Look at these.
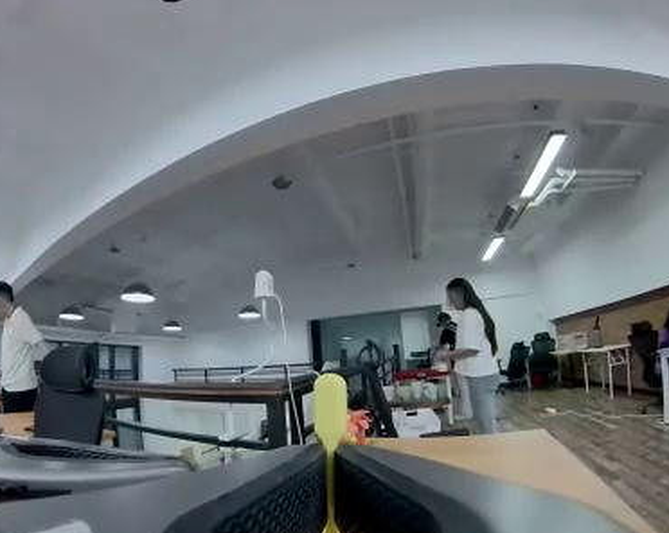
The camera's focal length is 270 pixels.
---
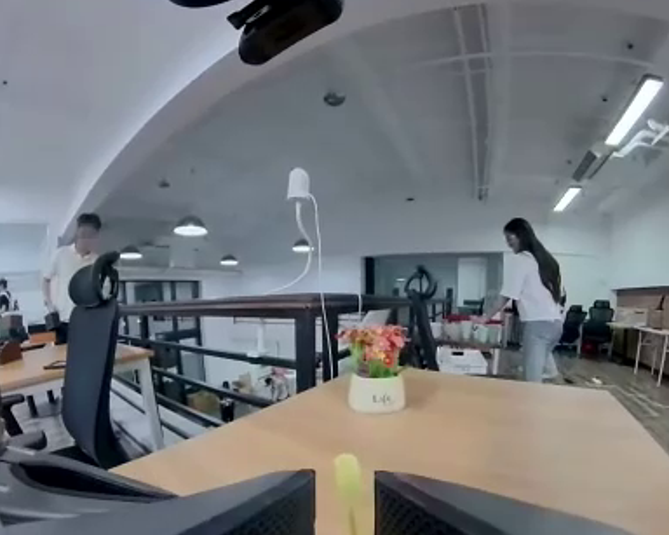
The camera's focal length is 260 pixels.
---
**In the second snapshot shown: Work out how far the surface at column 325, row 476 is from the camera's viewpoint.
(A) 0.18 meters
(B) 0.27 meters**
(B) 0.27 meters

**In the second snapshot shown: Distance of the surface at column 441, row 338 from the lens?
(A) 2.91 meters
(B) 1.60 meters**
(B) 1.60 meters

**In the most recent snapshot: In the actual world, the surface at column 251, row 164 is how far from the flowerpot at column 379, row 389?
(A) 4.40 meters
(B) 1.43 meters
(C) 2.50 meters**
(A) 4.40 meters

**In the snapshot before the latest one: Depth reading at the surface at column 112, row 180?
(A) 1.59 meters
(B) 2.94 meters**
(A) 1.59 meters

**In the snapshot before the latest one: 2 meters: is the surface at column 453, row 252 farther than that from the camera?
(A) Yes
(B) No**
(A) Yes

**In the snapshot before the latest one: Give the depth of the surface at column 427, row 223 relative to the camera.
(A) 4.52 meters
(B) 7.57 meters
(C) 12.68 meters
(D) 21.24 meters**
(A) 4.52 meters

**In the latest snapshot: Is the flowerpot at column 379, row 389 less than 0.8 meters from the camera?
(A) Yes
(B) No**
(A) Yes

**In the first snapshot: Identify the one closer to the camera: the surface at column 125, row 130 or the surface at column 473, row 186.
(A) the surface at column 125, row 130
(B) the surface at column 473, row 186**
(A) the surface at column 125, row 130

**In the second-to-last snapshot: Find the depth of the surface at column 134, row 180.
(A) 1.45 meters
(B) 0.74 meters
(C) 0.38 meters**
(A) 1.45 meters

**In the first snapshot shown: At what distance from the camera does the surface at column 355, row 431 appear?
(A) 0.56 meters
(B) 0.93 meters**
(A) 0.56 meters

